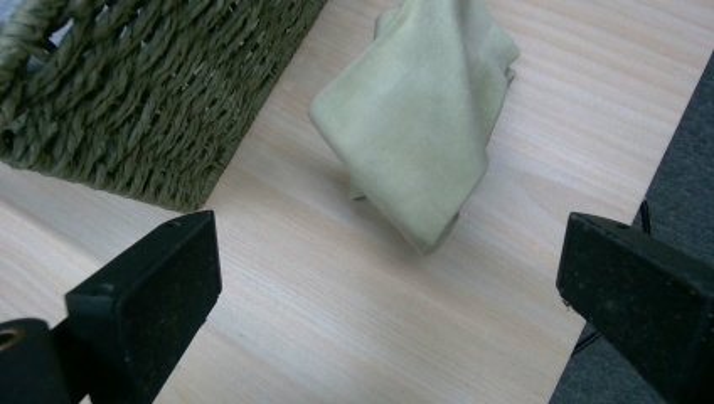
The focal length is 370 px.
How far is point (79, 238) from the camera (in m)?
0.209
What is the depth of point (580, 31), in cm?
19.4
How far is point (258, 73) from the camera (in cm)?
18.9
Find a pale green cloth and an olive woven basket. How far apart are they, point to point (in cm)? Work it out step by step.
Pale green cloth: pixel (404, 113), depth ≈ 14.3 cm
Olive woven basket: pixel (140, 78), depth ≈ 12.7 cm
Difference across the image ≈ 9.5 cm
Depth difference = 14.3 - 12.7 = 1.6 cm
Total distance = sqrt(difference across the image^2 + depth difference^2) = sqrt(9.5^2 + 1.6^2) = 9.6 cm
